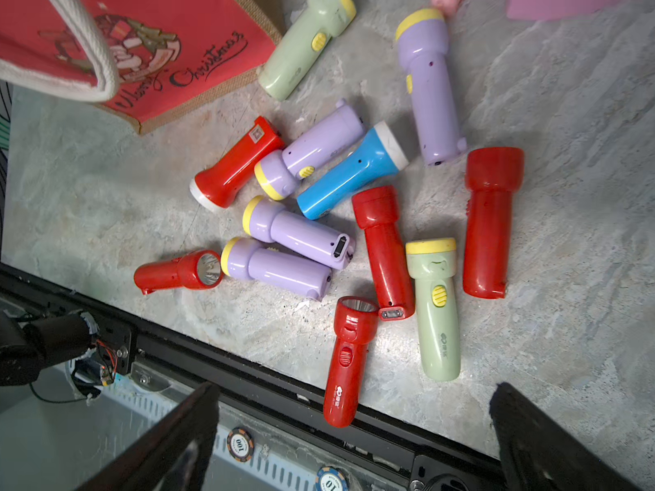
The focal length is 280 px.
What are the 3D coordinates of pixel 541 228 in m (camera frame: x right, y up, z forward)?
(0.202, 0.015, 0.245)

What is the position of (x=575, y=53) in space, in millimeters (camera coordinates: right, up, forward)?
(226, 163, 231)

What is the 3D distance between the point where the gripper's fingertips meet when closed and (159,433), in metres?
0.056

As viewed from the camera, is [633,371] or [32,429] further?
[32,429]

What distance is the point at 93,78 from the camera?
0.269 m

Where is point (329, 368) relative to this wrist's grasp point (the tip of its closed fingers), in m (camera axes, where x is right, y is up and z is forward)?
(-0.004, -0.071, 0.198)

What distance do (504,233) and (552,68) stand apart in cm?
15.4

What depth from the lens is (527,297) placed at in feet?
0.821

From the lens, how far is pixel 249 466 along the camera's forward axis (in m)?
0.361

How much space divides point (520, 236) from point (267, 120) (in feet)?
1.009

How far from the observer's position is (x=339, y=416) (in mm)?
282

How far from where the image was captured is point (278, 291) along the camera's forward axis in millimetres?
346

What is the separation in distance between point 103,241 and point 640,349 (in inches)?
26.40

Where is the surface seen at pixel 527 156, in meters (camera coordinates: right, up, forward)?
(0.191, 0.079, 0.248)

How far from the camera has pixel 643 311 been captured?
21.8cm

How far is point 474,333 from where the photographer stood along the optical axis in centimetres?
26.7

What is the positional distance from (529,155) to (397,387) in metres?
0.255

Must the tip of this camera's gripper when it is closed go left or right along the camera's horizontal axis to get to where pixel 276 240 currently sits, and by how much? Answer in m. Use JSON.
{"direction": "left", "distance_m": 0.062}

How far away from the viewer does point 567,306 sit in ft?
0.782

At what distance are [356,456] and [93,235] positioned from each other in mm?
492

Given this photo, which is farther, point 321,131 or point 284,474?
point 284,474

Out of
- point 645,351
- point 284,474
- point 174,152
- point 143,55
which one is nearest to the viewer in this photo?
point 645,351

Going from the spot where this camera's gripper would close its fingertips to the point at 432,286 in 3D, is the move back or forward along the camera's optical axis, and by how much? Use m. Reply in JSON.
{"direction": "forward", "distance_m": 0.147}

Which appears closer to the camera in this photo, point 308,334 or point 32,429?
point 308,334

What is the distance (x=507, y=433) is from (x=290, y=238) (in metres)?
0.242

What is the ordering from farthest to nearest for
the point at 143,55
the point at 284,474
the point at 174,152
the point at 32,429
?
the point at 32,429, the point at 174,152, the point at 284,474, the point at 143,55

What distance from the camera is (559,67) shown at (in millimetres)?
236
